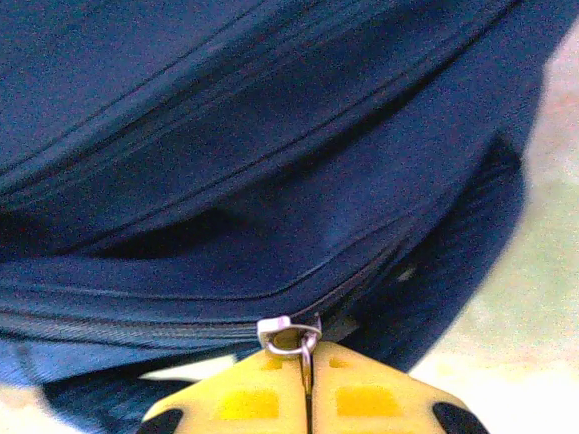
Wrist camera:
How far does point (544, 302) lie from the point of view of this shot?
approx. 147 mm

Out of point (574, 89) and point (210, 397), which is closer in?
point (210, 397)

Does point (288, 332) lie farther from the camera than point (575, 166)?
no

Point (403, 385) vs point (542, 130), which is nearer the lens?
point (403, 385)

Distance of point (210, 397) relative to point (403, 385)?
approx. 34 mm

